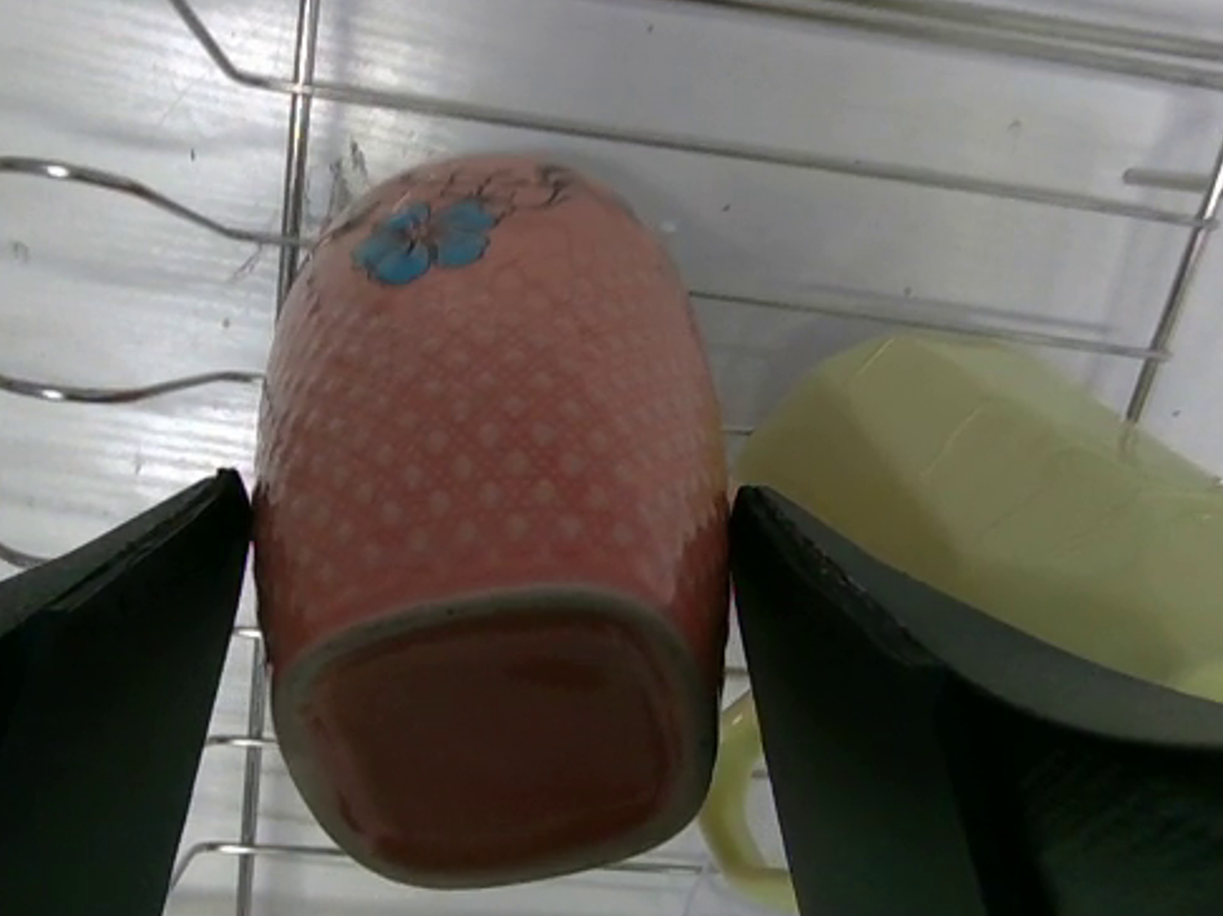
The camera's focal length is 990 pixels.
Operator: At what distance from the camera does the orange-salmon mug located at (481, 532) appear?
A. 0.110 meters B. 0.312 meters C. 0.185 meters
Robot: A. 0.110 meters
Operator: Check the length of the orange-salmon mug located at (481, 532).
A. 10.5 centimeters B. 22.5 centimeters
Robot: A. 10.5 centimeters
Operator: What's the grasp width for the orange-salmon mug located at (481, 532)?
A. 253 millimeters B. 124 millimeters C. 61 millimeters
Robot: C. 61 millimeters
